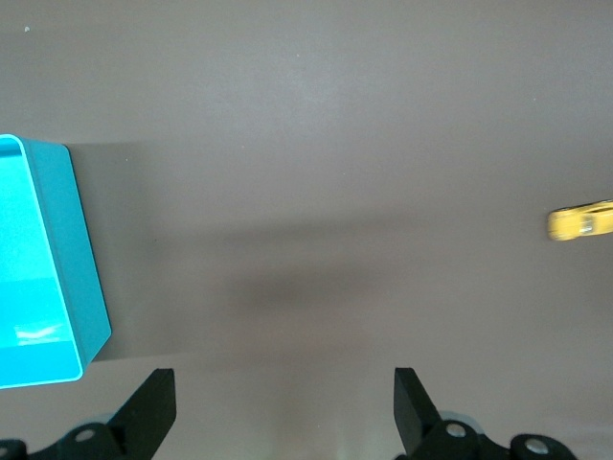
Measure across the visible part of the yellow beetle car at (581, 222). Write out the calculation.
Real size: about 4.8 cm
Edge pixels: (578, 206), (584, 236)
Size in pixels = sqrt((584 - 578)^2 + (236 - 206)^2) = 31 px
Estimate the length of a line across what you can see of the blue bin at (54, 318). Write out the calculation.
Real size: about 31.9 cm
Edge pixels: (55, 145), (55, 381)
Size in pixels = 381 - 145 = 236 px
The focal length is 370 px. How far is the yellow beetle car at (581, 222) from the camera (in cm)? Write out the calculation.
Depth = focal length * real size / size in pixels = 370 * 4.8 / 31 = 57.3 cm
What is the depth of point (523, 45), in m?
0.51
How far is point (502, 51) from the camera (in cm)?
50.9
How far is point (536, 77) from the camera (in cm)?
51.8
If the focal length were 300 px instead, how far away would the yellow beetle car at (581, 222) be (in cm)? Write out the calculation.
Depth = focal length * real size / size in pixels = 300 * 4.8 / 31 = 46.5 cm
